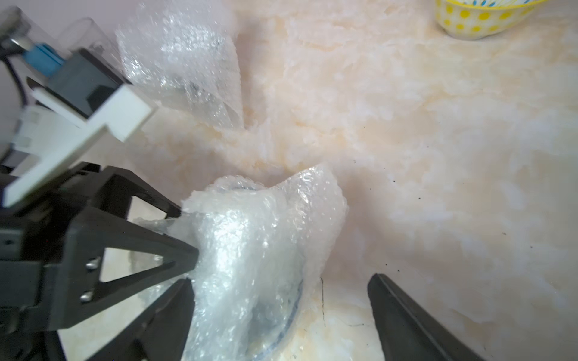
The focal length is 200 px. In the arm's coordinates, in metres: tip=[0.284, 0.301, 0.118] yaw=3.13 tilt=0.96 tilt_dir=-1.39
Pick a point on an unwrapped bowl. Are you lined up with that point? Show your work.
Unwrapped bowl: pixel (475, 19)
Where the gripper would land if it went straight down: (313, 288)
Gap right in the picture: about 0.188 m
Gap up in the picture: about 0.234 m
Picture right, in the arm's axes = (cos(yaw), sin(yaw)) = (cos(3.13), sin(3.13)) = (-1.000, 0.012)
Picture up, in the arm's axes = (-sin(yaw), cos(yaw)) = (-0.012, -1.000)
Move = gap right * picture right + gap up * picture up = 0.188 * (-1.000, 0.012) + 0.234 * (-0.012, -1.000) = (-0.191, -0.232) m
Goal = tip + move = (0.284, 0.301) + (-0.191, -0.232) = (0.093, 0.069) m
Distance to move = sqrt((-0.191)^2 + (-0.232)^2) = 0.301 m
Lined up (within 0.02 m)? 0.301 >= 0.02, so no
